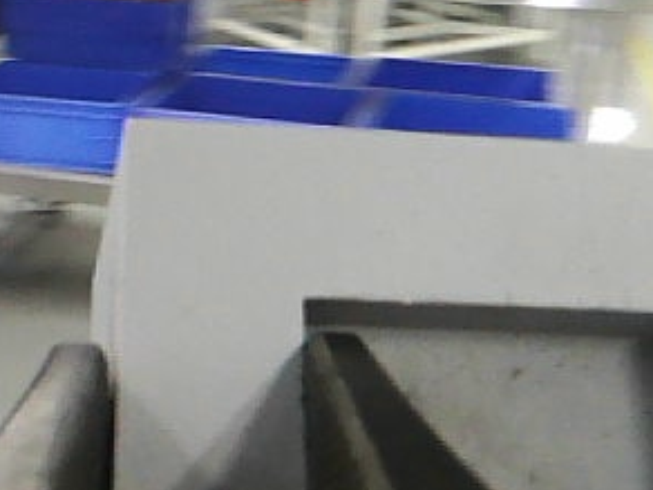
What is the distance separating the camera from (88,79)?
2.60m

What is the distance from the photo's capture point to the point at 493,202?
0.15m

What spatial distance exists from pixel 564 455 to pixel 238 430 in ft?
0.18

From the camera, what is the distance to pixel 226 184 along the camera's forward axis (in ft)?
0.42

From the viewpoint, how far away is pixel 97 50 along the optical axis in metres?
2.61

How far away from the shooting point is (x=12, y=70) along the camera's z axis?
2625 mm

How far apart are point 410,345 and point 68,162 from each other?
2312 millimetres

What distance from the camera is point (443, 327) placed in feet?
0.50

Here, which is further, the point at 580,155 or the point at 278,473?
the point at 580,155

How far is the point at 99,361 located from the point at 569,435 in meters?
0.07

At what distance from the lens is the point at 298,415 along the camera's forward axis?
117 millimetres

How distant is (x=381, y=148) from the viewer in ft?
0.47

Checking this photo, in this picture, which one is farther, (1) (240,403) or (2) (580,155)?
(2) (580,155)

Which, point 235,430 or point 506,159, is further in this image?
point 506,159

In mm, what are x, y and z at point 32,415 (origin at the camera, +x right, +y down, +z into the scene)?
(-27, 16, 101)

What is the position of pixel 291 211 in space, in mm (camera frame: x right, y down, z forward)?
(-4, -4, 130)

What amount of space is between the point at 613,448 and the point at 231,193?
0.215 ft

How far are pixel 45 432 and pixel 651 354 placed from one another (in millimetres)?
97

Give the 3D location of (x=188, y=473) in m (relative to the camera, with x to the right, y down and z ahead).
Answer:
(-0.014, 0.022, 0.111)

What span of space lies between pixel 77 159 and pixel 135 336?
233.1cm

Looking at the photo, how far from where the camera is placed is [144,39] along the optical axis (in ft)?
8.48
